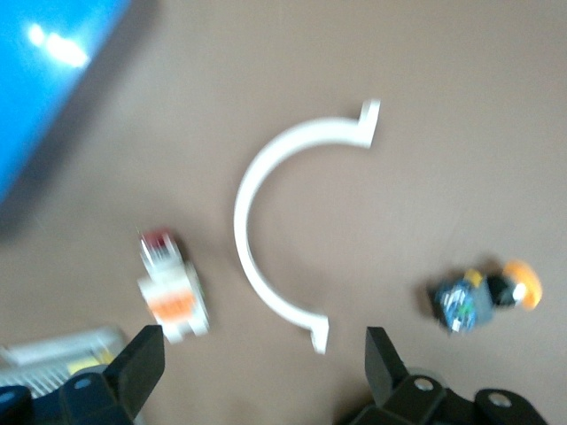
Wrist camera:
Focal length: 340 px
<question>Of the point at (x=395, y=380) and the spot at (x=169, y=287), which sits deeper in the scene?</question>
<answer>As for the point at (x=395, y=380) and the spot at (x=169, y=287), the farther away is the spot at (x=169, y=287).</answer>
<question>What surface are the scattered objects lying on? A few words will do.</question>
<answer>A plain greyish-beige surface</answer>
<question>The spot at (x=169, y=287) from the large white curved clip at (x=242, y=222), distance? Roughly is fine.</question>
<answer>The direct distance between the spot at (x=169, y=287) and the large white curved clip at (x=242, y=222) works out to 7 cm.</answer>
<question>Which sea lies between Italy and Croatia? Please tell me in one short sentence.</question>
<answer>The Adriatic Sea lies between Italy and Croatia.</answer>
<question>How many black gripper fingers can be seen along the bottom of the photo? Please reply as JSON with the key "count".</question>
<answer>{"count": 2}</answer>
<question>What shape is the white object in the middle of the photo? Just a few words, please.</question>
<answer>An open C-shaped curve</answer>
